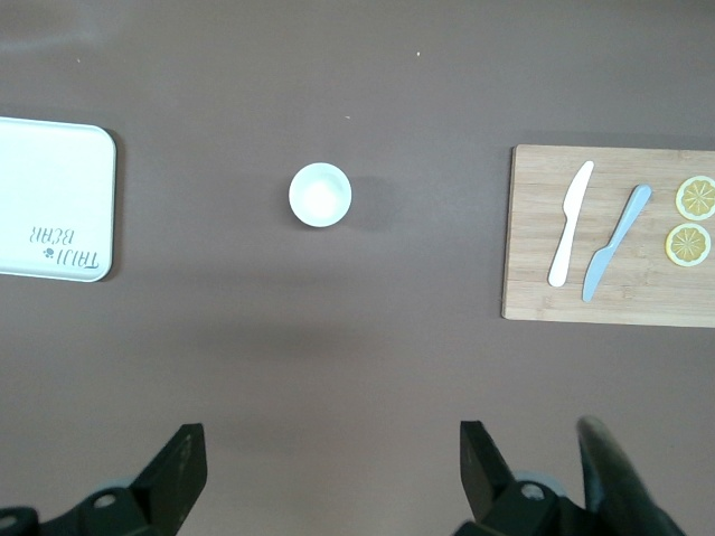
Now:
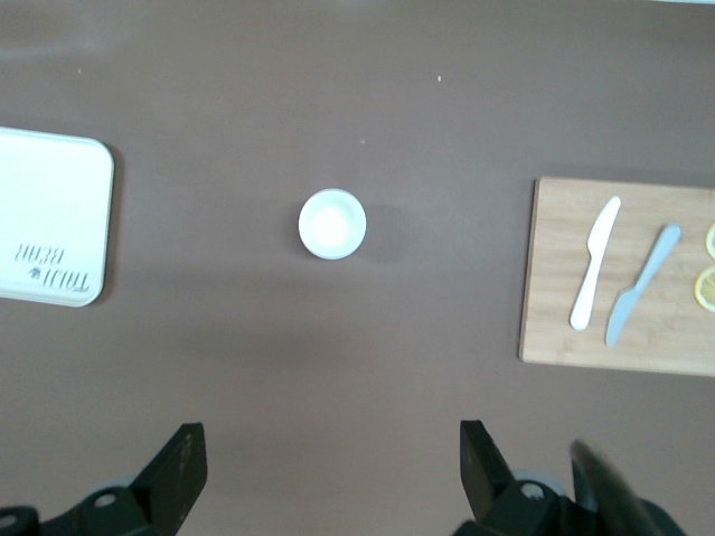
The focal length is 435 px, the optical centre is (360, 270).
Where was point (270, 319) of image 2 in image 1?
[267, 288]
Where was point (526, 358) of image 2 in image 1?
[508, 316]
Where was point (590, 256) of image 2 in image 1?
[566, 218]
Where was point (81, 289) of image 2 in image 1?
[91, 266]
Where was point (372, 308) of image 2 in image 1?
[362, 274]
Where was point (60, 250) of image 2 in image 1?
[71, 231]
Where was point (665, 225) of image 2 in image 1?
[636, 185]
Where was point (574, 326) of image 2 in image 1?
[552, 284]
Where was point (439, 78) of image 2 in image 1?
[418, 54]
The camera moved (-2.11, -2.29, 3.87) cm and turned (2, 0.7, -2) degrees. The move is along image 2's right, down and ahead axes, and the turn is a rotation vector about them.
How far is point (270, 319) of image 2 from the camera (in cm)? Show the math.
Same point in image 1: (267, 288)
Lens distortion: small
Without the rotation = (267, 288) rotated by (-2, -0.7, 2) degrees = (260, 300)
Shift in y = 300 - 319 = -19 px
Pixels from centre = 300 - 270 = 30 px
Depth = (focal length × move down - pixels from centre × move ahead) / shift = (435 × (-2.29) - 30 × 3.87) / (-19) = (-996.15 - 116.1) / (-19) = -1112.25 / (-19) = 58.5 cm
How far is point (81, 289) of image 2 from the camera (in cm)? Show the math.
Same point in image 1: (91, 266)
Lens distortion: small
Without the rotation = (91, 266) rotated by (-2, -0.7, 2) degrees = (84, 272)
Shift in y = 272 - 289 = -17 px
Pixels from centre = 272 - 270 = 2 px
Depth = (focal length × move down - pixels from centre × move ahead) / shift = (435 × (-2.29) - 2 × 3.87) / (-17) = (-996.15 - 7.74) / (-17) = -1003.89 / (-17) = 59.1 cm
